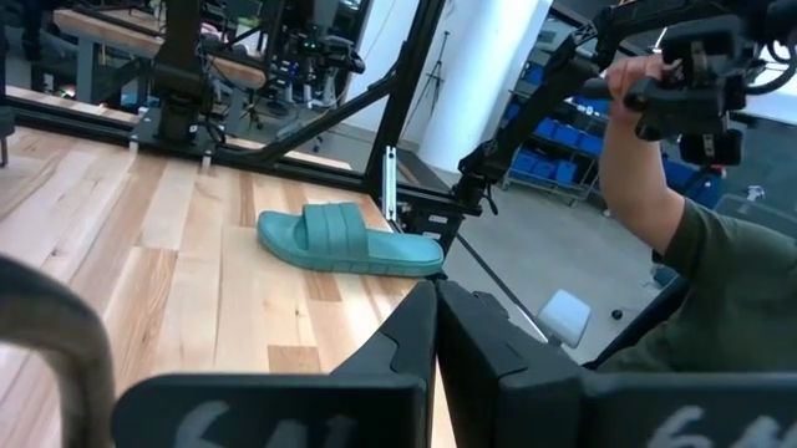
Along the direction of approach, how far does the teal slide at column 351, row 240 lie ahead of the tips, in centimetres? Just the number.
38.3

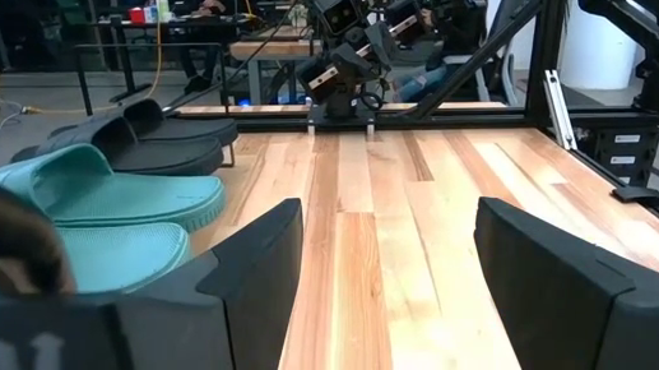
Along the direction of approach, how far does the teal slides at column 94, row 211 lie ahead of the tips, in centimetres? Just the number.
21.7

